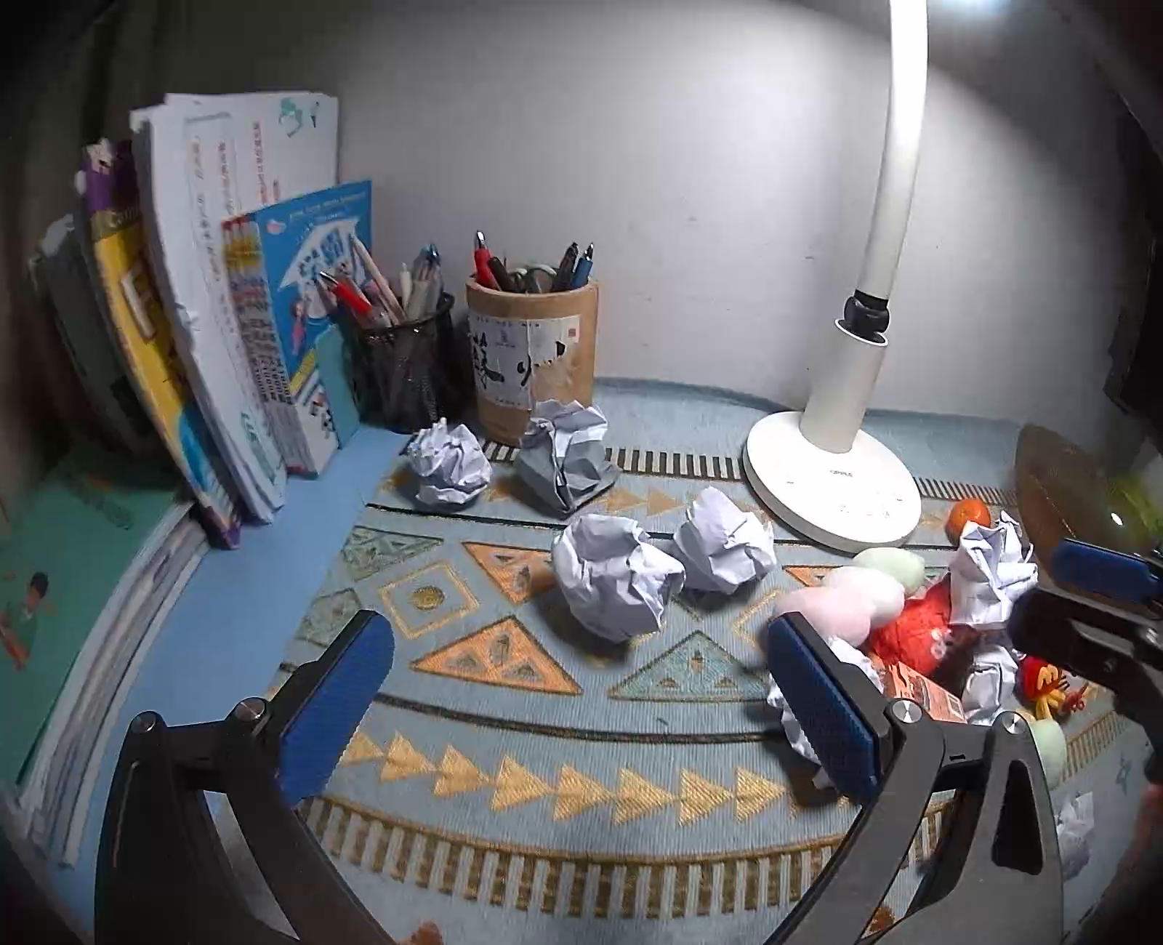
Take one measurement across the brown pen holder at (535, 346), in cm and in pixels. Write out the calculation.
Actual size ≈ 8.6 cm
Opposite edges: (472, 361), (594, 363)
Size in pixels = √((594 - 472)² + (363 - 361)²) = 122 px
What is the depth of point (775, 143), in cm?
24.0
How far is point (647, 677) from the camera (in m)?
0.20
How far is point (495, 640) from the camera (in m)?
0.21
